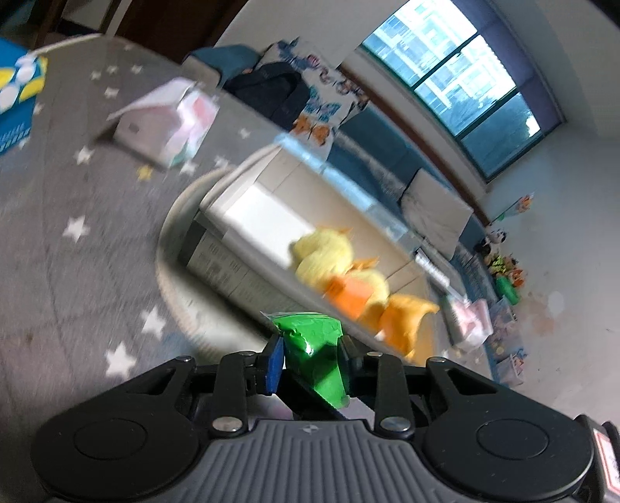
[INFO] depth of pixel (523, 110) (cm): 195.8
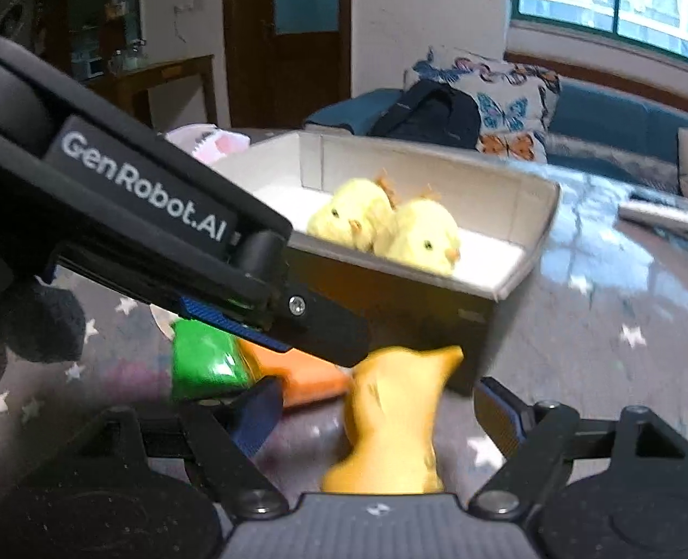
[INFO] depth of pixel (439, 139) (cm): 131.1
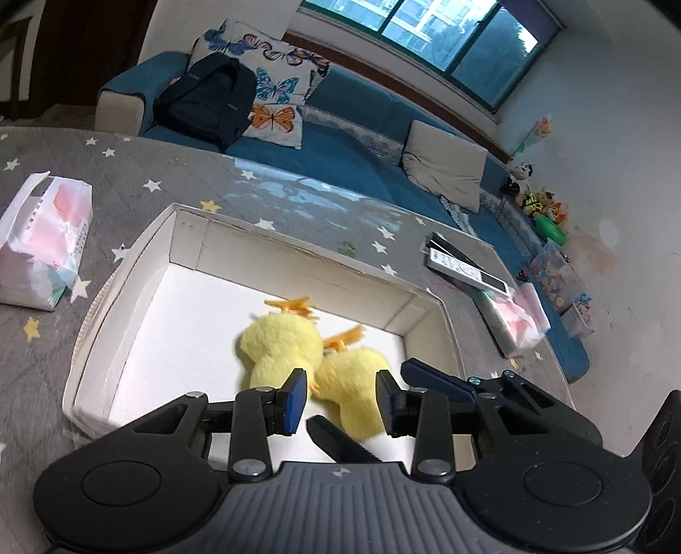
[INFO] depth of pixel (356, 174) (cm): 137.7
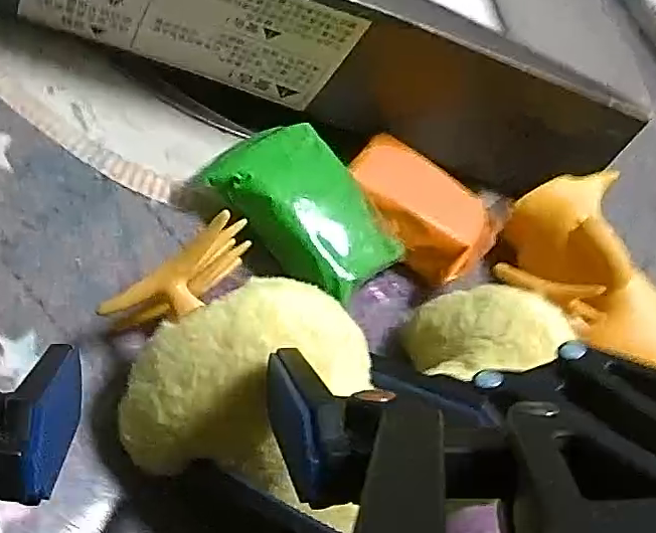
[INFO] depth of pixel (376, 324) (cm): 26.4
